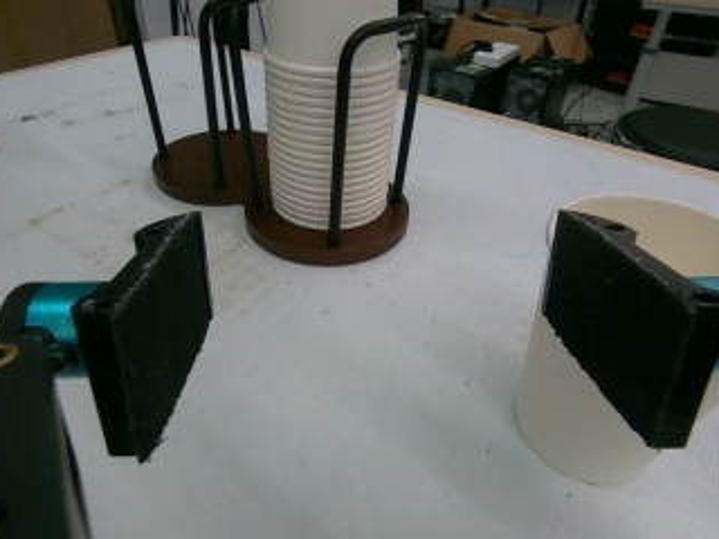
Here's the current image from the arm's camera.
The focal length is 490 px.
[request] Quick one: pixel (311, 351) or pixel (412, 241), which is farther out from the camera? Return JSON.
[reply] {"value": "pixel (412, 241)"}
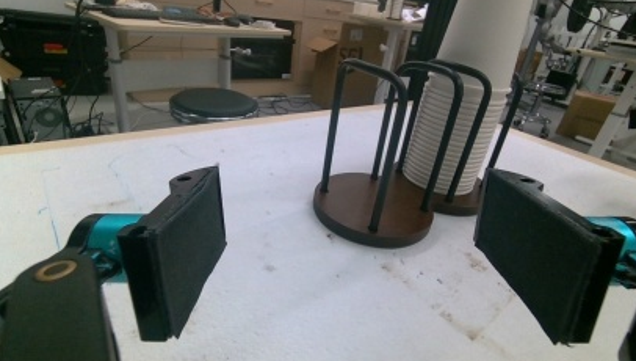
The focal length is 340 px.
[request] Quick one: pixel (412, 29) or pixel (600, 267), which is farther out from the camera? Return JSON.
[reply] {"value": "pixel (412, 29)"}
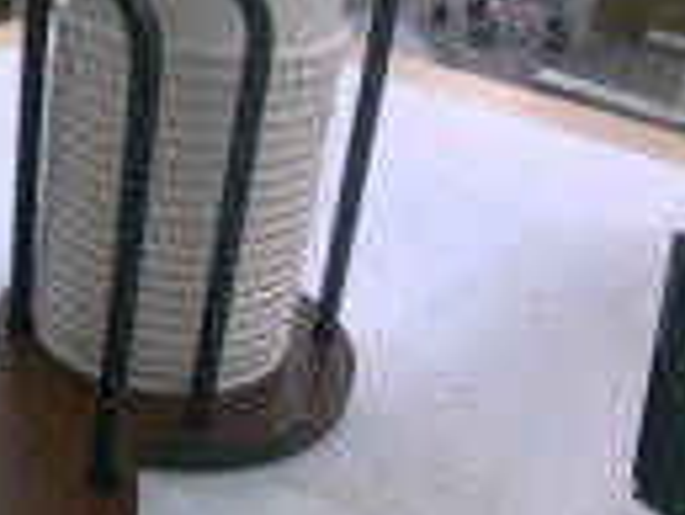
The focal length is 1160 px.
[request] Quick one: pixel (634, 92) or pixel (215, 66), which is farther out from the camera? Return JSON.
[reply] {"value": "pixel (634, 92)"}
